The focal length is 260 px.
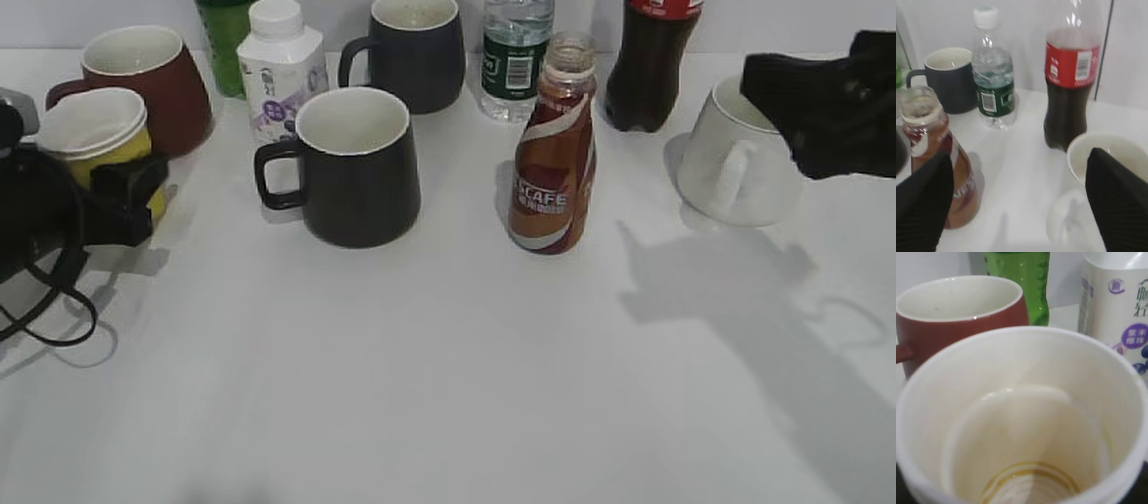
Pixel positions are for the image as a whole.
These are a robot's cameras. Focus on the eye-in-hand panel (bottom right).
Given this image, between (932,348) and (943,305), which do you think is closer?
(932,348)

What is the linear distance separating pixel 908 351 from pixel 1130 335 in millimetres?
141

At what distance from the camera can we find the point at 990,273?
22.0 cm

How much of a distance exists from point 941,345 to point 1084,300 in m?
0.115

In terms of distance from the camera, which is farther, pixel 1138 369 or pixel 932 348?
pixel 1138 369

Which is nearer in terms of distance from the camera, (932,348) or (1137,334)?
(932,348)

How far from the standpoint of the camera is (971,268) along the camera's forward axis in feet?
0.951

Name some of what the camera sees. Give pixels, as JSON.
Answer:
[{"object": "cup", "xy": [1023, 409]}]

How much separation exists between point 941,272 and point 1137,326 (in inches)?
8.48

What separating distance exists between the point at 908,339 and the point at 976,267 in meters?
0.188

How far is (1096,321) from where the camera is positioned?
0.179 metres

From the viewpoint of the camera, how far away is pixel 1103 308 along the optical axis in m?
0.170

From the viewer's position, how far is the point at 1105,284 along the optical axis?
0.162 meters

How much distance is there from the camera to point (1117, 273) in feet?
0.510

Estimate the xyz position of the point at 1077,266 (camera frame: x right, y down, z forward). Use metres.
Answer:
(0.070, -0.142, 0.328)

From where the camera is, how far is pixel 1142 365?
0.193 meters

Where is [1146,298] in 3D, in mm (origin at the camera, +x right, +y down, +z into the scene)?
(77, -49, 163)

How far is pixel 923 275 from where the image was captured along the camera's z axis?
0.278 metres
